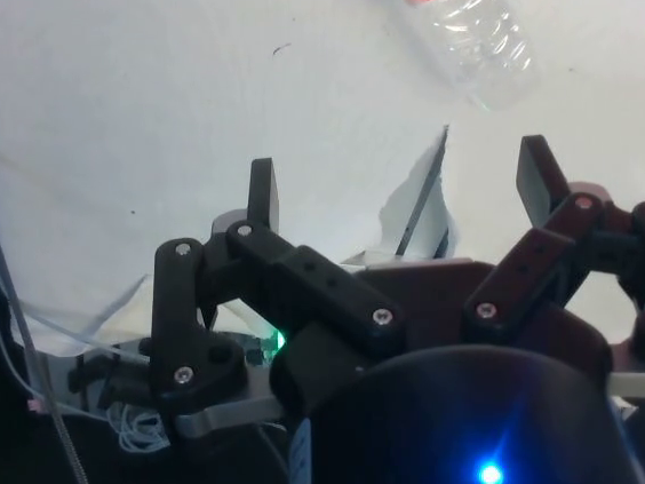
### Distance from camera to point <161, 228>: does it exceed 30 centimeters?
Yes

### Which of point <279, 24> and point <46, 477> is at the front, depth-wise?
It looks like point <279, 24> is nearer.

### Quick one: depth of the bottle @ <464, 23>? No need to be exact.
It's 44 centimeters away.

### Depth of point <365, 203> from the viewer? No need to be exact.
Roughly 64 centimeters.

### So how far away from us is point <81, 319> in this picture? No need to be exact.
It's 74 centimeters away.

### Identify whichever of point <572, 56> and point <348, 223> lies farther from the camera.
Point <348, 223>, I'd say.

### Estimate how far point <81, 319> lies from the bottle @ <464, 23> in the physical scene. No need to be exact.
It's about 51 centimeters.

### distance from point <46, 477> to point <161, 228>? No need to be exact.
Approximately 45 centimeters.

